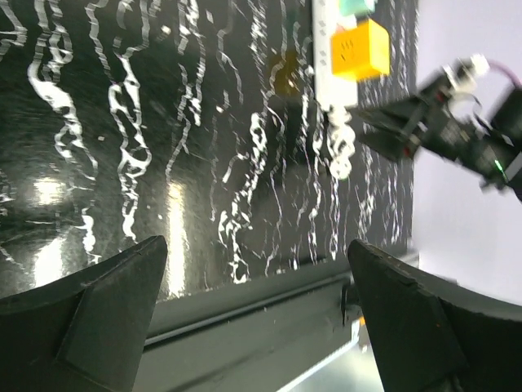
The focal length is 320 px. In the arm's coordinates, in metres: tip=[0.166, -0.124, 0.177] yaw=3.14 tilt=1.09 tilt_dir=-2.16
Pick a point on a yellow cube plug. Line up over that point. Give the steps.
Yellow cube plug: at (360, 48)
Spot straight below the gripper: (110, 215)
Offset right in the image ≈ 0.295 m
Offset up in the image ≈ 0.213 m
Image right, in the arm's axes = (cos(yaw), sin(yaw)) = (cos(3.14), sin(3.14)) = (-1.000, 0.002)
Image up, in the arm's axes = (-sin(yaw), cos(yaw)) = (-0.002, -1.000)
Move = offset right × image right + offset up × image up = 0.295 × (-1.000, 0.002) + 0.213 × (-0.002, -1.000) = (-0.295, -0.212) m
Goal = tip + move = (0.166, -0.124) + (-0.295, -0.212) = (-0.129, -0.336) m
Distance to move = √((-0.295)² + (-0.212)²) = 0.363 m
Lined up already (within 0.02 m)? 0.363 ≥ 0.02, so no
